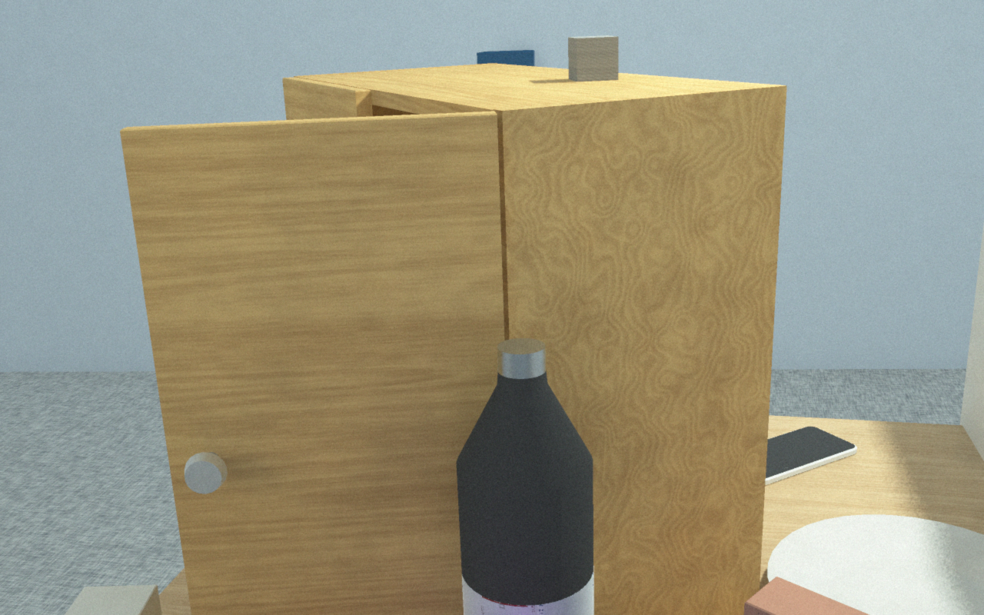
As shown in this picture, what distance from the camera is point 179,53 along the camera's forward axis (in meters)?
3.505

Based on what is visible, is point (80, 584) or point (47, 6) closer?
point (80, 584)

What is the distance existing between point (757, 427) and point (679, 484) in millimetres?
84

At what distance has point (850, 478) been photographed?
1.069 meters

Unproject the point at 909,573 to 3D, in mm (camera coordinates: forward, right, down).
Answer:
(883, 382, 243)

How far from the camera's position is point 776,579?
1.940ft

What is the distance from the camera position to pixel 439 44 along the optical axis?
342.1 cm

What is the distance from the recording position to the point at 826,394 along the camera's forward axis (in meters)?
3.430

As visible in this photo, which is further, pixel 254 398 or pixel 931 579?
pixel 931 579

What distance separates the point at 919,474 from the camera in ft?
3.517

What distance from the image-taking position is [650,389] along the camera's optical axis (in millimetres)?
727

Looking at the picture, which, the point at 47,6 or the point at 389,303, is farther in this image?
the point at 47,6

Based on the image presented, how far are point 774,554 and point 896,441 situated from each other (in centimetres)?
35.0

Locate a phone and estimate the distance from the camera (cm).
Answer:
(803, 452), 111.6 cm

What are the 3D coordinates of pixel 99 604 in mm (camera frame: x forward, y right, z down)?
(753, -306, 231)

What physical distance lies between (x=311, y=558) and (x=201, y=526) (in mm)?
80

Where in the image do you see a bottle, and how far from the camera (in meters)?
[525,498], 0.581 meters

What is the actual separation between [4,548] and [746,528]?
7.938 feet

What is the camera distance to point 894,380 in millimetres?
3530
